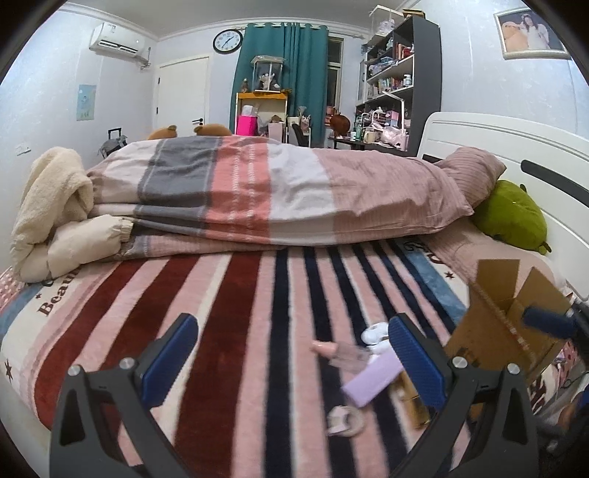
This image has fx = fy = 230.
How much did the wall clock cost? The photo doesn't show the clock's price, so I can't tell.
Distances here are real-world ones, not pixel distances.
Please compute the straight-line distance between the spot at pixel (283, 75) and the spot at pixel (396, 96). Reply in plain English. It comes to 155.7 cm.
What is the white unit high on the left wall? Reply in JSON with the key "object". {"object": "air conditioner"}
I'd like to know the distance between the spot at pixel (430, 249) and the spot at pixel (265, 320). Reply in plain English. roughly 55.6 cm
Measure how far the folded striped quilt at (276, 191) and the spot at (327, 347) are from each other. Reply in plain English. Straight line: 39.9 cm.
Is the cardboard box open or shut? Open
How far back from the lens is the spot at pixel (256, 71)? Reply in plain English. 210.9 cm, roughly.
